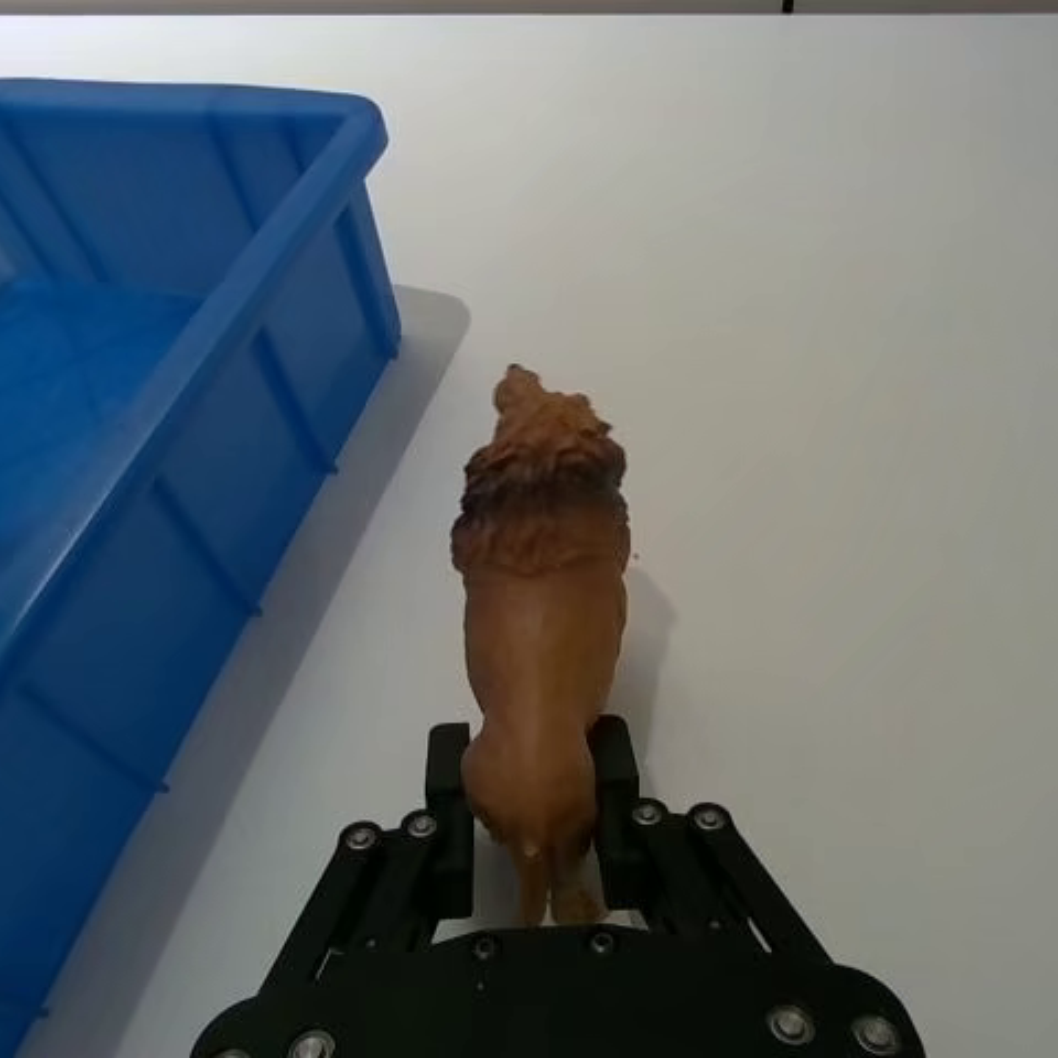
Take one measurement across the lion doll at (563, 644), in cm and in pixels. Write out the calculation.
Real span ≈ 3.0 cm
Edge pixels: (466, 644), (620, 644)
Span in the image = 620 - 466 = 154 px
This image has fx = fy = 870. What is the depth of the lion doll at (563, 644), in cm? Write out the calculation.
Depth = focal length × real span / span in the image = 870 × 3.0 / 154 = 16.9 cm
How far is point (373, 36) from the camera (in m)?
0.392
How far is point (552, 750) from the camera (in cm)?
15.3
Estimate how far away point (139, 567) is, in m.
0.173
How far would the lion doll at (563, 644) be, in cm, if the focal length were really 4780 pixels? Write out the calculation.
Depth = focal length × real span / span in the image = 4780 × 3.0 / 154 = 93.1 cm
